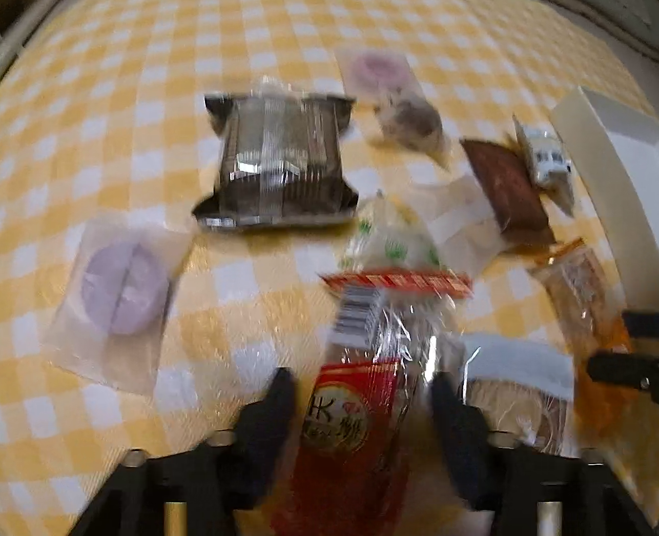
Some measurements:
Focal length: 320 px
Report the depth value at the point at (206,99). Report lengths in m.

0.167 m

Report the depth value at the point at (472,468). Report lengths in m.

0.064 m

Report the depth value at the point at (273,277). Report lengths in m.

0.151 m

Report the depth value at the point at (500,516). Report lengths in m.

0.044 m

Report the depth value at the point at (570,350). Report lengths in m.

0.164 m

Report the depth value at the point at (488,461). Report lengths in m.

0.064 m

